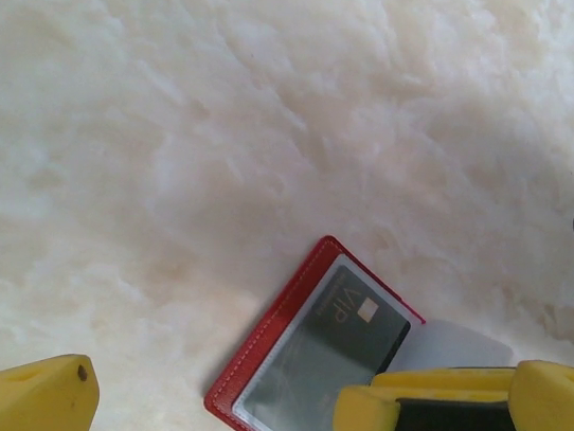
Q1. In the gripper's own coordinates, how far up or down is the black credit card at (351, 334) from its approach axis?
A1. It's 7.1 centimeters down.

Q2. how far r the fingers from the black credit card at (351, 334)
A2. The gap is 12.5 centimeters.

